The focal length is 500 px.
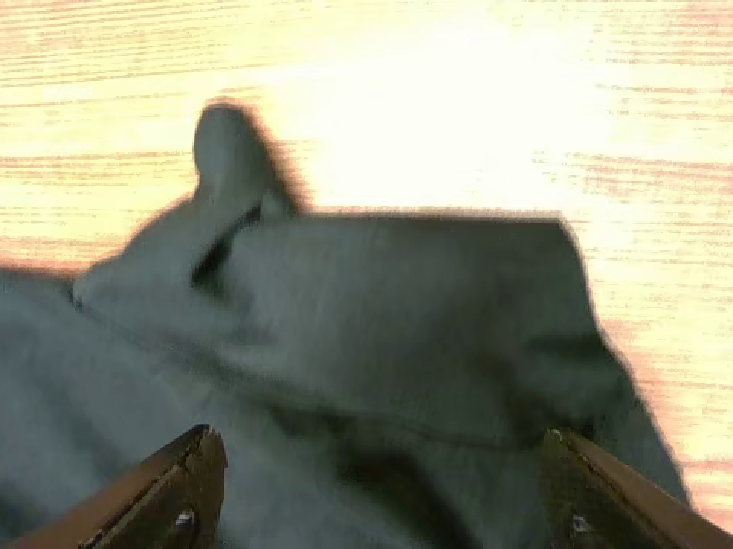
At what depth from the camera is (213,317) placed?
0.181 metres

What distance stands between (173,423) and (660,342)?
17.7 centimetres

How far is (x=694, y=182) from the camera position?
15.3 cm

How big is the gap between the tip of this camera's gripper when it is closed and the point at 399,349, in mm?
74

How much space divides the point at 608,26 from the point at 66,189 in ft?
0.683

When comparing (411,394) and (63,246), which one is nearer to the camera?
(411,394)

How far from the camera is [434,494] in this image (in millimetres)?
170

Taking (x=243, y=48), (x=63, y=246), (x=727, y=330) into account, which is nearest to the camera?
(x=727, y=330)

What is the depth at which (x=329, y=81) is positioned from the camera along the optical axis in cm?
17.5

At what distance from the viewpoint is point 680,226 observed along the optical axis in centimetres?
15.4

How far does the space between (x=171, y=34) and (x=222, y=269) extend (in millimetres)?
91

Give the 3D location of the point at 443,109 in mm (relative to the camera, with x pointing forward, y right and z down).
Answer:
(168, 26, -56)

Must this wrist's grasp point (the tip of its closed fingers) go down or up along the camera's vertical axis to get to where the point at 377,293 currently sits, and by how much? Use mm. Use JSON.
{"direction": "up", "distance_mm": 28}

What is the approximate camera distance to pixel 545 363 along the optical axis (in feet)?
0.525

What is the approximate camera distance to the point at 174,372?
0.190 meters

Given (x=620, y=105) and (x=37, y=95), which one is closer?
(x=620, y=105)

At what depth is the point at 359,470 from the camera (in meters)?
0.174

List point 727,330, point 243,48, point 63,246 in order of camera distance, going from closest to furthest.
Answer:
point 727,330, point 243,48, point 63,246

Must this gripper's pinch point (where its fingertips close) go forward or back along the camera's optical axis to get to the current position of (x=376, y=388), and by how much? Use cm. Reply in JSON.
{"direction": "forward", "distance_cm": 7.6}

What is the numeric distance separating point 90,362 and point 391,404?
0.123 metres

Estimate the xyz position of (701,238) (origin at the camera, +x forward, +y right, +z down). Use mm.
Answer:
(153, 106, -11)

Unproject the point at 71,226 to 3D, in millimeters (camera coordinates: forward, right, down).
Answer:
(201, -119, -19)

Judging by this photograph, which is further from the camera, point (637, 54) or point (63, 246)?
point (63, 246)

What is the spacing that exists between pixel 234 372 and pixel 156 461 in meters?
0.110

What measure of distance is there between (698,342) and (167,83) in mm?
208

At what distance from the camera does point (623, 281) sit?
15.9 centimetres

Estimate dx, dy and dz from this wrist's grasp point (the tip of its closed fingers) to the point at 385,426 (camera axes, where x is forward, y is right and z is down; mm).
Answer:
(79, 4, 19)
